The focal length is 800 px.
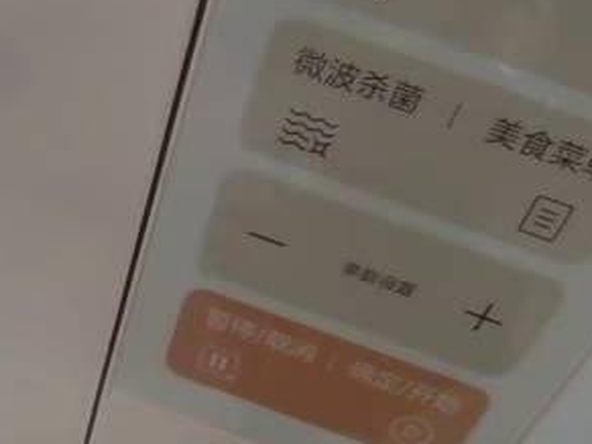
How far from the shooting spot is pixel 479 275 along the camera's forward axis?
134 mm

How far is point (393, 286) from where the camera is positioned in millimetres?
138

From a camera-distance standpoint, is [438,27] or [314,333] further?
[314,333]

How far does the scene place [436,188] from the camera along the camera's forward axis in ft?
0.417

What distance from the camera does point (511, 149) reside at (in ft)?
0.401

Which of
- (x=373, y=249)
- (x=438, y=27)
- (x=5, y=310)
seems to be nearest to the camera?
(x=438, y=27)

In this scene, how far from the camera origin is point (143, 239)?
0.141 meters

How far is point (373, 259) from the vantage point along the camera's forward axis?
0.135m

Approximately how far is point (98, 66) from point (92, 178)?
0.068 feet

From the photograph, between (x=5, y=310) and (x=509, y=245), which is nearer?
(x=509, y=245)

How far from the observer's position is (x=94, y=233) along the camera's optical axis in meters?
0.142

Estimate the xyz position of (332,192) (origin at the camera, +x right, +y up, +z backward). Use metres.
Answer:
(0.006, 0.005, -0.130)

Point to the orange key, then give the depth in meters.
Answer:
[322,377], 0.151 meters

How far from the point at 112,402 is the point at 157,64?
0.250 ft

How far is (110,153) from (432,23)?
0.055 metres

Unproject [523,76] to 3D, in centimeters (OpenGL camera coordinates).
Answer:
(3.1, 2.0, -11.6)

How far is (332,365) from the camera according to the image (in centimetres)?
14.9

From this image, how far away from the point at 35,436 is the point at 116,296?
0.051 meters
